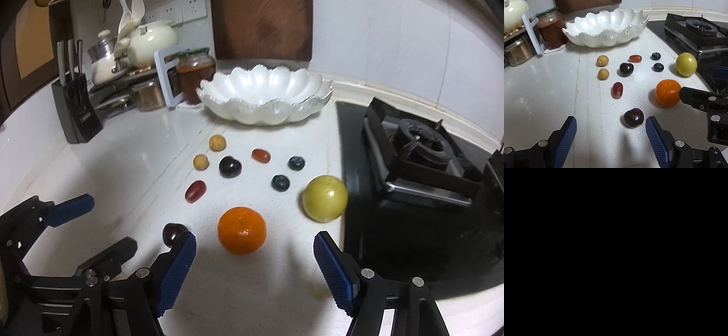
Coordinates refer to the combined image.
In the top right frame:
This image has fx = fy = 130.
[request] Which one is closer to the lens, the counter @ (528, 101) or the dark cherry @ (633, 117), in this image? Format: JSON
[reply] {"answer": "dark cherry"}
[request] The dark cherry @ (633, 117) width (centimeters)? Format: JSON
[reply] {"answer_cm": 2.9}
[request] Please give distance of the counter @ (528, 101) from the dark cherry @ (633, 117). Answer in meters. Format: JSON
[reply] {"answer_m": 0.235}
